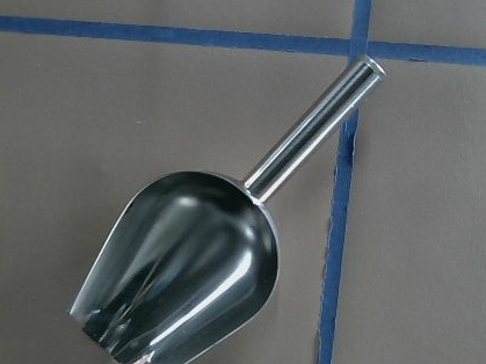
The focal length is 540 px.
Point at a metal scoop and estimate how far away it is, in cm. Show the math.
Pixel: (185, 268)
Opposite edges: (102, 347), (381, 68)
Apparent span = √((381 - 102)² + (347 - 68)²) = 395 px
Actual span ≈ 23.4 cm
Distance from the camera = focal length × actual span / apparent span = 540 × 23.4 / 395 = 32.0 cm
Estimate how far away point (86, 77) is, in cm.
34.7
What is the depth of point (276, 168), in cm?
29.2
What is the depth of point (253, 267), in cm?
31.4
